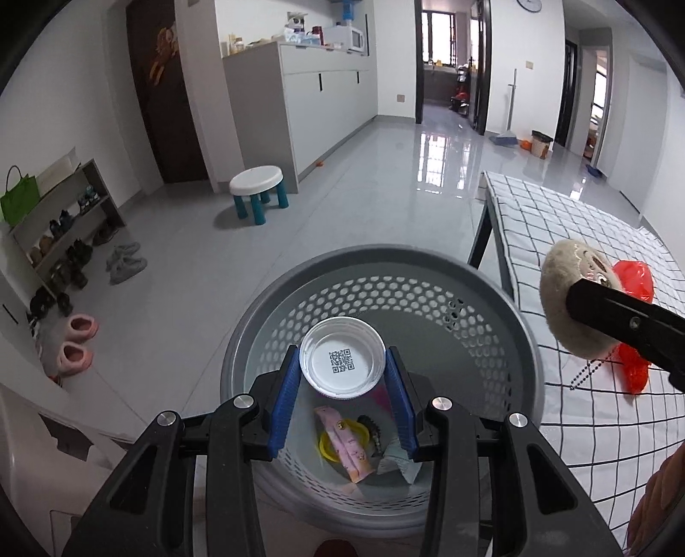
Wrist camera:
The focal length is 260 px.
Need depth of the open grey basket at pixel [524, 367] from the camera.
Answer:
I'd estimate 0.176 m.
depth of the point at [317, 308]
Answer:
0.299 m from the camera.
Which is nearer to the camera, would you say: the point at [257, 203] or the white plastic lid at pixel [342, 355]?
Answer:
That would be the white plastic lid at pixel [342, 355].
